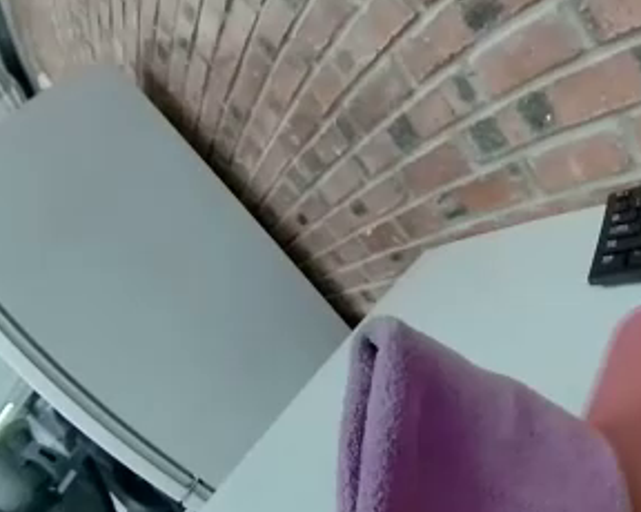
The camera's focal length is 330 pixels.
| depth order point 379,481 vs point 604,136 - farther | point 604,136 |
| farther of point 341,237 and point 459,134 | point 341,237 |
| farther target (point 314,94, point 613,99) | point 314,94 |
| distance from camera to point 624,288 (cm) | 18.2 |
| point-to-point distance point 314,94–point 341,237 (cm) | 28.8 |
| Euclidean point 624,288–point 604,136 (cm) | 17.4 |
